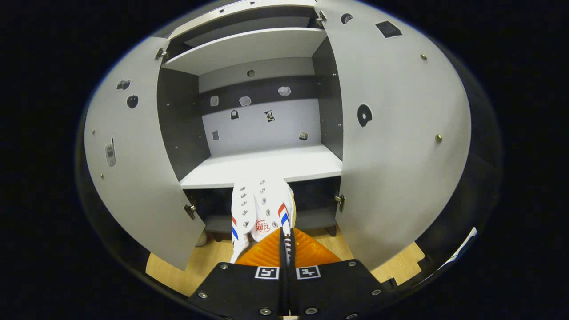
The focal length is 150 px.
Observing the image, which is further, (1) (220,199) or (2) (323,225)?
(1) (220,199)

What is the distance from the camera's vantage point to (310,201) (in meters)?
0.508

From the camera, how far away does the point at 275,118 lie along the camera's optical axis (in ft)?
1.829

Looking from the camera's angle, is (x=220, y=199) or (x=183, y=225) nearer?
(x=183, y=225)

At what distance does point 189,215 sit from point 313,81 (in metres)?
0.714

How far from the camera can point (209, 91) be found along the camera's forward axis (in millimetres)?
480

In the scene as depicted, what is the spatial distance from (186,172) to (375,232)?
1.848ft

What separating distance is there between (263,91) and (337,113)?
32.2cm

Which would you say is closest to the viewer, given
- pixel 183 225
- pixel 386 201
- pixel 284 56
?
pixel 386 201

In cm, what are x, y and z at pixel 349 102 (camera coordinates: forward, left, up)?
(24.1, -13.0, 14.1)

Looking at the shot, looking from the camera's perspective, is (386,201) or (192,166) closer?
(386,201)

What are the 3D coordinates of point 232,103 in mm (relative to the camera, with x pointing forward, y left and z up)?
(516, 219, 284)

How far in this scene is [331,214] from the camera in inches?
16.74

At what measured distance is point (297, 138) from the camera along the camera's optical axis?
1.961 ft

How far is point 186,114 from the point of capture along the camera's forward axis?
0.406 meters

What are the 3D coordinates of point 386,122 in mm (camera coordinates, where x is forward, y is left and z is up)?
(157, -146, 67)

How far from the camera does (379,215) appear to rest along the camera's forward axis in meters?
0.195

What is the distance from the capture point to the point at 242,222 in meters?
0.141

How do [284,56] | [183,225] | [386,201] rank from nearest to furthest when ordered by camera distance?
1. [386,201]
2. [183,225]
3. [284,56]

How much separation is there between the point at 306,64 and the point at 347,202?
596 millimetres

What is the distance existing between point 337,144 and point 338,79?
0.220 metres

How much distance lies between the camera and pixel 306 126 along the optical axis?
575 millimetres

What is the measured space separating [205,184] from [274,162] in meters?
0.224
